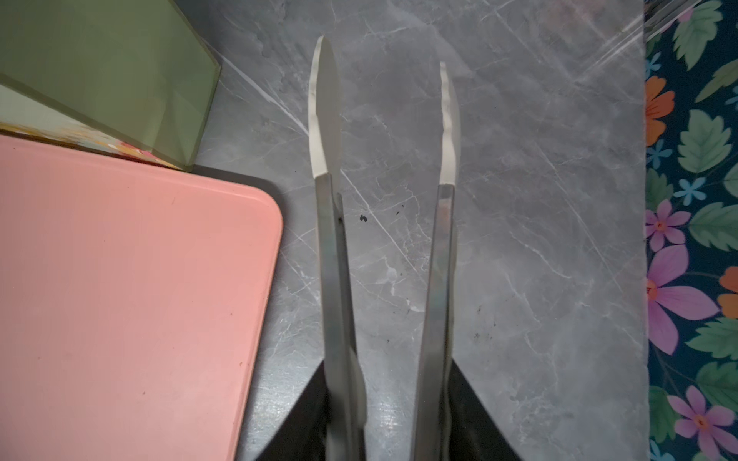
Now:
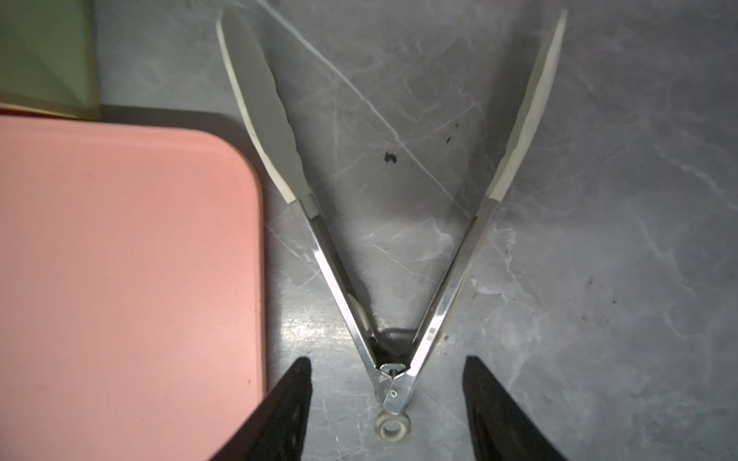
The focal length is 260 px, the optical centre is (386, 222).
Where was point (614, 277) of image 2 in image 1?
[493, 308]
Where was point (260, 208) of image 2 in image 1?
[281, 236]
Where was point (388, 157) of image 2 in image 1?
[362, 217]
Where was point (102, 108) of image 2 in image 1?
[193, 166]
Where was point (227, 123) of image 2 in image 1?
[270, 185]
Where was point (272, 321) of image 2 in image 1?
[268, 317]
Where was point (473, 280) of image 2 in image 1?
[407, 301]
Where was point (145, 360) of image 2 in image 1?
[164, 339]
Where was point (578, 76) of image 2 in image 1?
[467, 190]
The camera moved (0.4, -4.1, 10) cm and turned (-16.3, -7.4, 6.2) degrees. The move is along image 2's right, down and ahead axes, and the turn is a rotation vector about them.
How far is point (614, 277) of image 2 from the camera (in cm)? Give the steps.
Same point in image 1: (493, 308)
Lens distortion: small
With the camera's turn undone = (493, 308) rotated by (16.3, 7.4, -6.2) degrees = (534, 220)
Disparity in x = 534 - 614 = -80 px
Pixels from centre = 534 - 386 = 148 px
Depth = (focal length * move right - pixels from centre * move ahead) / disparity = (260 * 0.4 - 148 * 10) / (-80) = (104 - 1480) / (-80) = -1376 / (-80) = 17.2 cm
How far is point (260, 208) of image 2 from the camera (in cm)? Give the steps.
Same point in image 1: (281, 236)
Lens distortion: small
With the camera's turn undone = (281, 236) rotated by (16.3, 7.4, -6.2) degrees = (315, 171)
Disparity in x = 315 - 260 = 55 px
Pixels from centre = 315 - 386 = -71 px
Depth = (focal length * move right - pixels from centre * move ahead) / disparity = (260 * 0.4 - (-71) * 10) / 55 = (104 - (-710)) / 55 = 814 / 55 = 14.8 cm
